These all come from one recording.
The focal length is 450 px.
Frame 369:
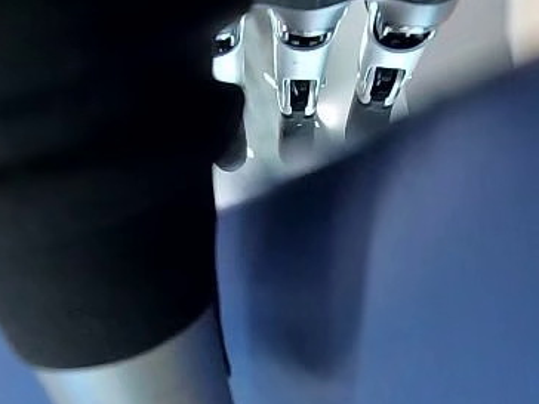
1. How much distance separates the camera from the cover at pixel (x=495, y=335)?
About 10.2cm
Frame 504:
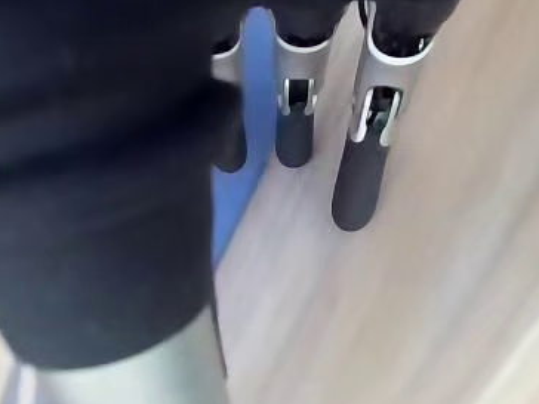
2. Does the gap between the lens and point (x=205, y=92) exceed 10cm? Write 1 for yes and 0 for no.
0
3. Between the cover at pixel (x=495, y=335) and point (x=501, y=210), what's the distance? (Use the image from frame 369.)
About 2.9cm
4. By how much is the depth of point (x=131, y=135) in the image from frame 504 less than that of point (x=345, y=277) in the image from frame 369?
6.2cm
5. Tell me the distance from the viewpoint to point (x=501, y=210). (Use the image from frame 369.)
About 10.9cm
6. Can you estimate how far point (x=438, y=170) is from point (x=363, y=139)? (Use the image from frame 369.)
About 1.9cm
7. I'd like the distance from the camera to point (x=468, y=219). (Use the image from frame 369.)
About 10.9cm
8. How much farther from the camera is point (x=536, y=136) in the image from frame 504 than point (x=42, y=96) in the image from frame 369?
5.3cm
